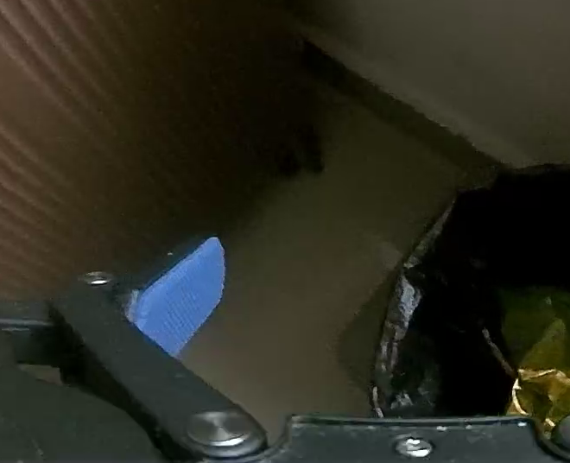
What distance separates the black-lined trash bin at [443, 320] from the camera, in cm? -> Looks like 45.8 centimeters.
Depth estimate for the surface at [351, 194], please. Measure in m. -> The surface at [351, 194] sits about 0.844 meters away.
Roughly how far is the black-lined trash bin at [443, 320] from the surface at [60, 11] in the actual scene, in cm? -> I get 34.2 centimeters.
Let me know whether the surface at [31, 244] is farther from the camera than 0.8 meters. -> No.
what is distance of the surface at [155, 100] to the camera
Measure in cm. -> Roughly 54.5 centimeters.
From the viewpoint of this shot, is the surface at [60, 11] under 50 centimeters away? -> Yes.
